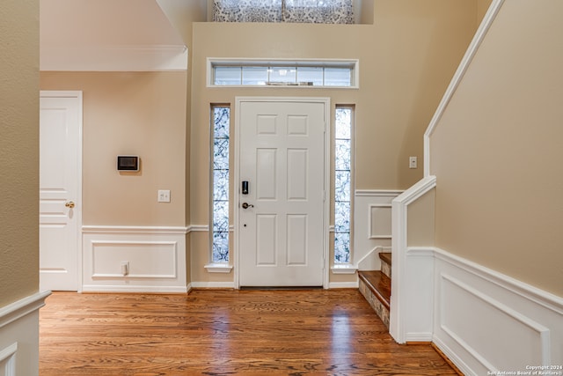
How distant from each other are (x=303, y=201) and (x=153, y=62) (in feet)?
6.85

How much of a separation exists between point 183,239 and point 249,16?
2.57 meters

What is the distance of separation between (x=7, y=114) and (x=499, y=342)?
230cm

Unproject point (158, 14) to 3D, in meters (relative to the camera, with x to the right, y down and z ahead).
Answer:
(-0.99, -1.40, 2.22)

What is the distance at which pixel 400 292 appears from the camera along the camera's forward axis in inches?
76.3

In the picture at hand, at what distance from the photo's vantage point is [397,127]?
2.92m

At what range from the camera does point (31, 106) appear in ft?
3.20

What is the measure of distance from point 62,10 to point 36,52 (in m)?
1.64

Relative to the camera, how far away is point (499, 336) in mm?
1392

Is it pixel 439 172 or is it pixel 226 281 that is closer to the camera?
pixel 439 172

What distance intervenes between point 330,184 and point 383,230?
76cm

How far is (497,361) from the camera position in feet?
4.62

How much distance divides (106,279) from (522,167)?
3456mm

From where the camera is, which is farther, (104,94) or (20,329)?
(104,94)

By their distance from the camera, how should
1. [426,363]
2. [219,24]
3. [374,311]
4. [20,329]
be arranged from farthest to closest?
[219,24], [374,311], [426,363], [20,329]

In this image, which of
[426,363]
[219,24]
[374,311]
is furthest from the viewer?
[219,24]

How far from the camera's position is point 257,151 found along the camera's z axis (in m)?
2.91

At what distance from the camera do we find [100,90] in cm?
278

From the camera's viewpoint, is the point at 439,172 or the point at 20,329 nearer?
the point at 20,329

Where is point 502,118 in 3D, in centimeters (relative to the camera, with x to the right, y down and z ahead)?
(112, -35, 139)

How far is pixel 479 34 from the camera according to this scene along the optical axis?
5.07 feet

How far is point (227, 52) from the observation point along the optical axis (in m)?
2.90

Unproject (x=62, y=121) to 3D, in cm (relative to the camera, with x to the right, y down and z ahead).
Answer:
(-224, -68, 279)
